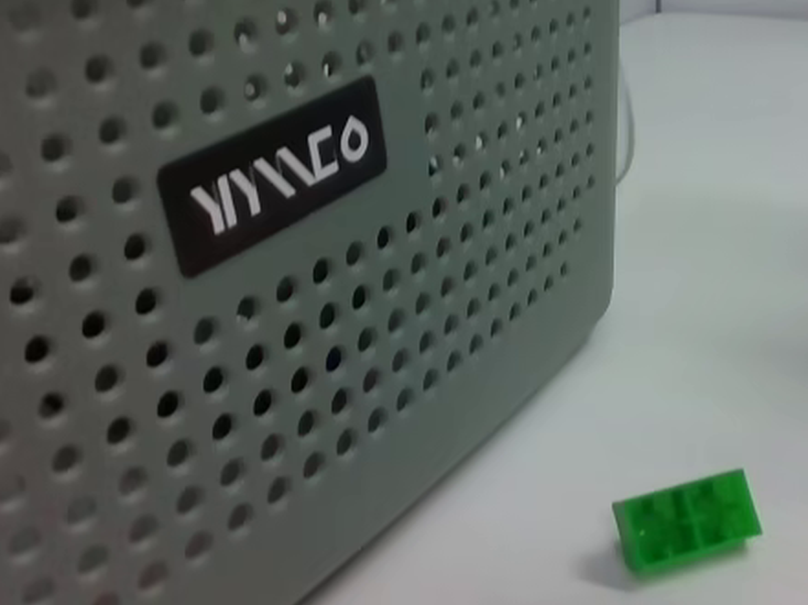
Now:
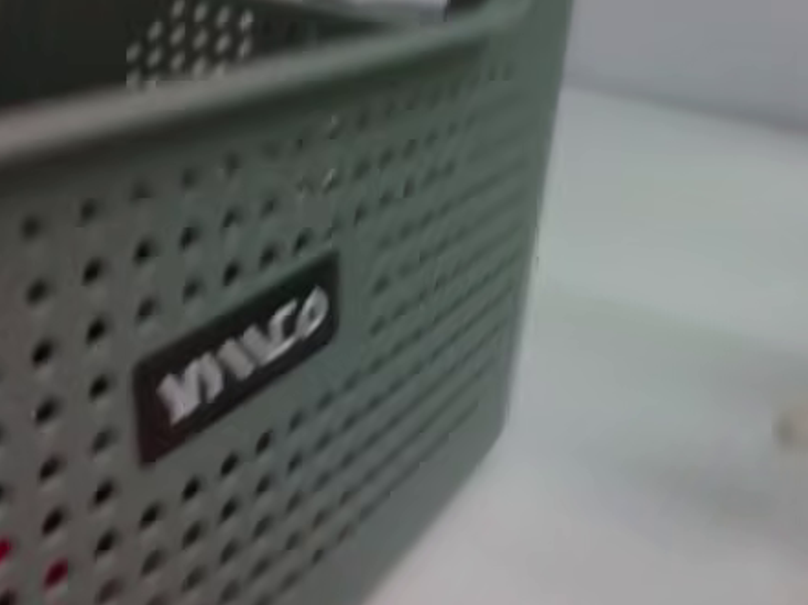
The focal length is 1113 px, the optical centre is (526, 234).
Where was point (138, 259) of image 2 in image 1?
[146, 62]
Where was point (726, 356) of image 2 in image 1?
out of view
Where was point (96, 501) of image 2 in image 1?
[139, 308]
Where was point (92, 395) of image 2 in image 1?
[116, 197]
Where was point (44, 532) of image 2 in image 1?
[87, 334]
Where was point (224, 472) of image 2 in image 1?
[281, 295]
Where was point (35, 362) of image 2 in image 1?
[47, 156]
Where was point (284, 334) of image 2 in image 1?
[325, 160]
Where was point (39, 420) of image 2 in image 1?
[61, 217]
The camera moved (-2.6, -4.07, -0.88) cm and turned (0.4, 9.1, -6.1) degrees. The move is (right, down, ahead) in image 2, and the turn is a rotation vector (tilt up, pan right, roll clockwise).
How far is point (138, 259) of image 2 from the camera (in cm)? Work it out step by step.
Match in image 1: (146, 62)
Lens distortion: small
Corrected for the turn = (146, 62) rotated by (-0.4, -9.1, 6.1) degrees = (-41, 6)
Shift in y = 6 - 259 = -253 px
Pixels from centre = 6 - 234 = -228 px
Depth = (focal length * move down - pixels from centre * move ahead) / shift = (1113 * (-4.07) - (-228) * (-0.88)) / (-253) = (-4529.91 - 200.64) / (-253) = -4730.55 / (-253) = 18.7 cm
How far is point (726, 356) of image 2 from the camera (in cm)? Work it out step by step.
Match in image 1: out of view, so can't triangulate
Depth by eye ≈ 47.7 cm
